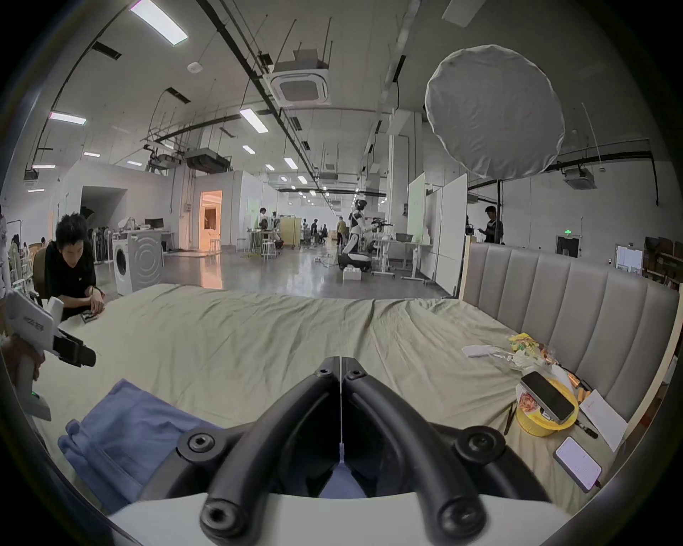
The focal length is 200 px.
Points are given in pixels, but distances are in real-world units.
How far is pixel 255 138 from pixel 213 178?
6.881 feet

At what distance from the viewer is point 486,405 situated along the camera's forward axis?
0.32 m

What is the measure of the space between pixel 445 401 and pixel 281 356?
1.406 ft

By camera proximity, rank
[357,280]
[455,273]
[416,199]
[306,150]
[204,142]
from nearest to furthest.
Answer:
[455,273] → [357,280] → [416,199] → [204,142] → [306,150]

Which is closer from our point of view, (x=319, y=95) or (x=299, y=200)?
(x=319, y=95)

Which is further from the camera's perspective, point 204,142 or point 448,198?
point 204,142

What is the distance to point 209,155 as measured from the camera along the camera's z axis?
4857mm

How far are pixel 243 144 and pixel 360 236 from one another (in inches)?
236.55

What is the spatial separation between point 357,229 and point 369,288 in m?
1.52

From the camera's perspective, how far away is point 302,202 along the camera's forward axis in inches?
279.66

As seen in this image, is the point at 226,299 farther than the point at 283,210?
No

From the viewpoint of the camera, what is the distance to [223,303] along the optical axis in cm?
82.3

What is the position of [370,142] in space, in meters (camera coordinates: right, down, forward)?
(0.999, -4.570, 6.060)

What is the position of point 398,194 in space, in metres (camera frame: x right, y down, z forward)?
(1.689, -2.344, 5.580)

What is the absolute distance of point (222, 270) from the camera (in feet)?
12.63

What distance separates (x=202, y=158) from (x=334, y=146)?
185.41 inches

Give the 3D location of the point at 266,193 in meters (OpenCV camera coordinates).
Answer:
(-2.897, -3.087, 7.095)

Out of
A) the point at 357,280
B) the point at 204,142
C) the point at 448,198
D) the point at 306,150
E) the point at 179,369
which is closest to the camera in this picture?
the point at 179,369

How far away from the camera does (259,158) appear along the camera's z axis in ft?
21.49

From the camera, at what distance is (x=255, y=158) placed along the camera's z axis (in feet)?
21.46

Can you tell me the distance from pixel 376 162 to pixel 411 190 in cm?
314.8

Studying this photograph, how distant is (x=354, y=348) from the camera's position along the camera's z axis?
58.1 centimetres

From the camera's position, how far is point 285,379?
419mm
